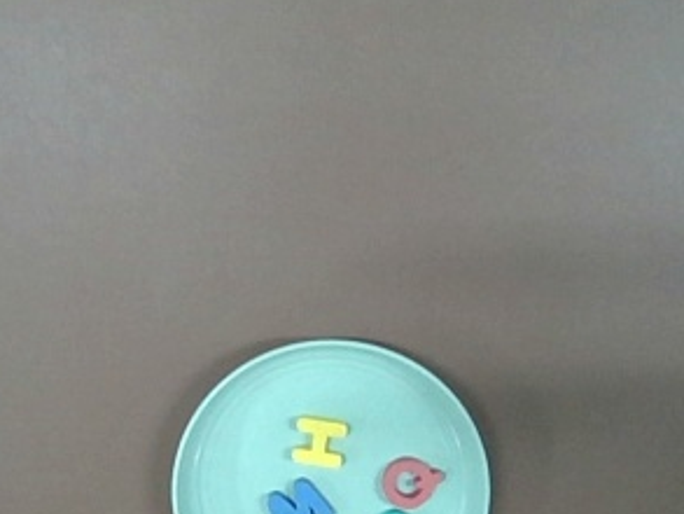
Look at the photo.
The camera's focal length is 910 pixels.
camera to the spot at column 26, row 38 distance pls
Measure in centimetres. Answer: 54.3
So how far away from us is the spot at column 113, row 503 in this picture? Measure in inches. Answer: 22.7
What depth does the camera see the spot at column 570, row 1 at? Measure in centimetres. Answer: 56.7
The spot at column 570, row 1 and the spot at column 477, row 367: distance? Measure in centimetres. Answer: 23.1
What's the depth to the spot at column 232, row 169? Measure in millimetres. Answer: 561
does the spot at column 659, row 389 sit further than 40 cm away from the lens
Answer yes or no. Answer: Yes.
